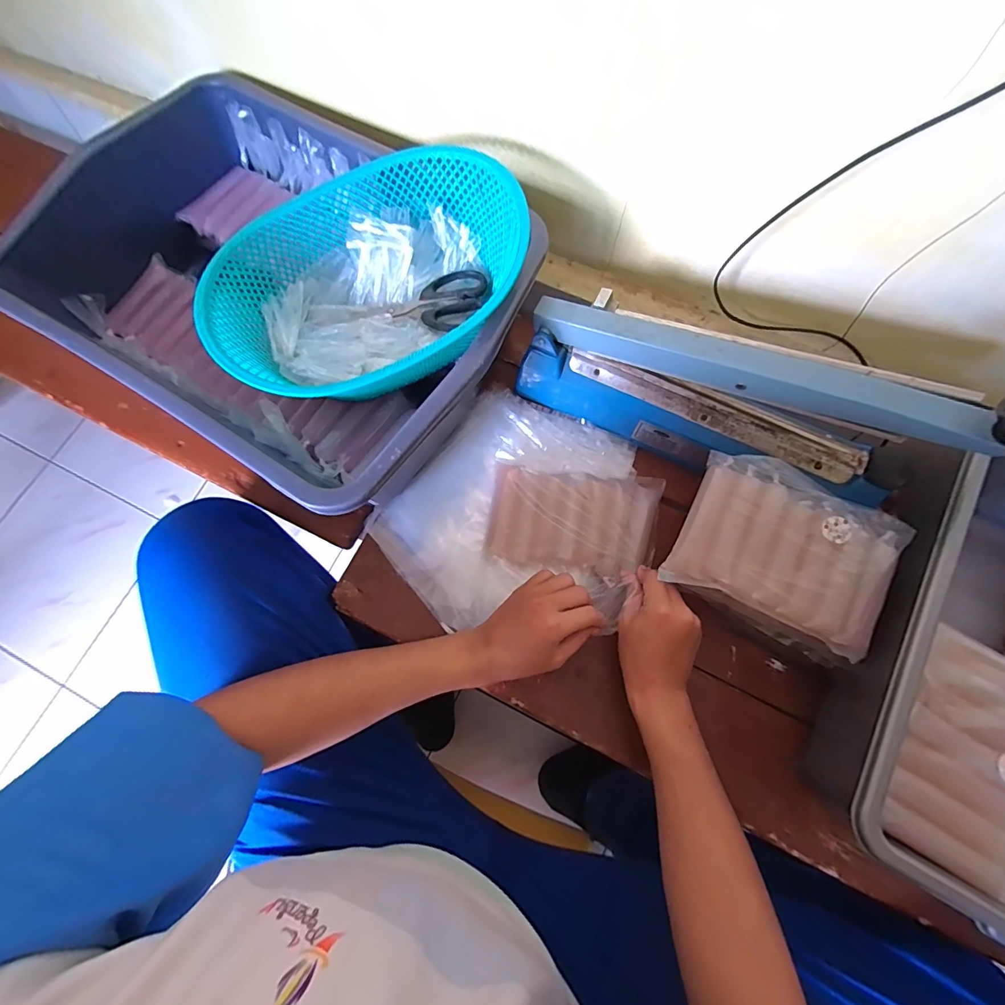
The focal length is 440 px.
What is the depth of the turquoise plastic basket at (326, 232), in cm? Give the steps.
Endpoints: (207, 353), (524, 194)
Physical span ≈ 35.8 cm
Apparent span = √((524 − 207)² + (353 − 194)²) = 355 px
Distance from the camera = focal length × physical span ÷ apparent span = 440 × 35.8 ÷ 355 = 44.4 cm
